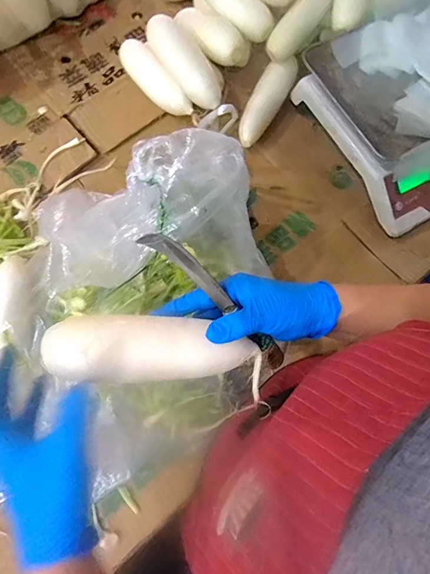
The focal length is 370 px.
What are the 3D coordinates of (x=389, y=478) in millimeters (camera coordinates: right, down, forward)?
(103, 114, 220)

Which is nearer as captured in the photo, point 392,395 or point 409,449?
point 409,449

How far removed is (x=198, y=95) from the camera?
0.61 meters

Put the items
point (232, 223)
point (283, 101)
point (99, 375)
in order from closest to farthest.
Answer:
point (99, 375), point (232, 223), point (283, 101)

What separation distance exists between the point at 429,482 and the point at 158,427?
37.2 cm

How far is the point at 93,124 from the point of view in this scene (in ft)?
2.17

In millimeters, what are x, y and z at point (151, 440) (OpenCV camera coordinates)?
(-87, 209, 505)

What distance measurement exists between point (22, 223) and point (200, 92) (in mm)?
356

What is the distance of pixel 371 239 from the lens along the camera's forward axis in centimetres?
61.4

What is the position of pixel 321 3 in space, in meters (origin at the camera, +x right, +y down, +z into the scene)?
(0.176, -0.465, 0.609)

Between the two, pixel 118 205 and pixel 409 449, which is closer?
pixel 409 449

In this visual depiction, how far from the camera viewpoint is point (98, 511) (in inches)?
19.40

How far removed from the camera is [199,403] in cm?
52.3

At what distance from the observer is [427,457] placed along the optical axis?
216 mm

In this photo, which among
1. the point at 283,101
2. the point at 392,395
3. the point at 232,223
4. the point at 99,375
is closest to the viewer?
the point at 392,395

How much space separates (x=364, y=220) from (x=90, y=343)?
0.50m

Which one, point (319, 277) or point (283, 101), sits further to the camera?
point (283, 101)

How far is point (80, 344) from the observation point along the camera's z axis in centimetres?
30.1

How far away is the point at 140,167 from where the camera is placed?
0.46 m

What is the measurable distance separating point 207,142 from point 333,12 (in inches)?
15.79

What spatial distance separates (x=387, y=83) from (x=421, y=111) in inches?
3.00

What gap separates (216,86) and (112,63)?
23.6cm

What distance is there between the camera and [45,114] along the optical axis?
0.67m
